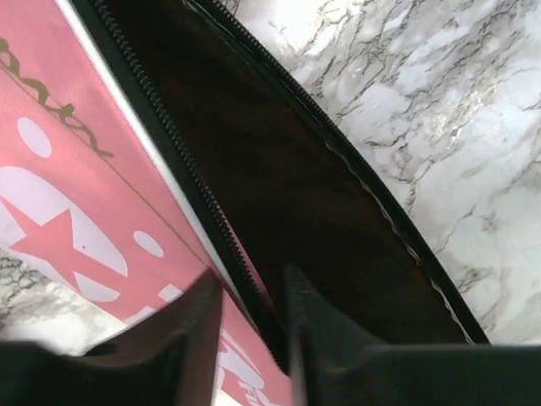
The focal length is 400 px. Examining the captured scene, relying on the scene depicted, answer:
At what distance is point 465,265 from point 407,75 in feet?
0.479

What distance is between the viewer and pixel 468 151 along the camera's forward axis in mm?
283

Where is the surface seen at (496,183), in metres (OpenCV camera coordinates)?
(0.163, -0.014, 0.289)

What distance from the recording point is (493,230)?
296 millimetres

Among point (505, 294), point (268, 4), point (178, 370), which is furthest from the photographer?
point (505, 294)

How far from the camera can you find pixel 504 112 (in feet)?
0.917

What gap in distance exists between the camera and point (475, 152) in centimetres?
28.3

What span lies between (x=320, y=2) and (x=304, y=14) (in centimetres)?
1.3

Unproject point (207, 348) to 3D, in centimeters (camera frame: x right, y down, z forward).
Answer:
(-1.8, 4.1, 11.1)

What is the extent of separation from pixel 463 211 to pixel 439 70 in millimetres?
100

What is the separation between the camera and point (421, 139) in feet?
0.915

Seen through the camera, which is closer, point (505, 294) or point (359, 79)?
point (359, 79)

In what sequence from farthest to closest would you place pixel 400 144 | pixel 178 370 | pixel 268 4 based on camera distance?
pixel 400 144, pixel 268 4, pixel 178 370

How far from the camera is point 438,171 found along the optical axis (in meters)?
0.284

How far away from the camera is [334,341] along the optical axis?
0.256ft

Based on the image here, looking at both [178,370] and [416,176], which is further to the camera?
[416,176]

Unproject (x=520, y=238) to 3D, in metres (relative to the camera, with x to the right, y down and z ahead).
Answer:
(0.189, 0.027, 0.299)

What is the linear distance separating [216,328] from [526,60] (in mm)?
277

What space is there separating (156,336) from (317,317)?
3.7cm

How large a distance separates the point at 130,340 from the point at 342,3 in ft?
0.812

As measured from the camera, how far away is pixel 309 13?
25.8cm

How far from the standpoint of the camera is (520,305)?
12.20 inches
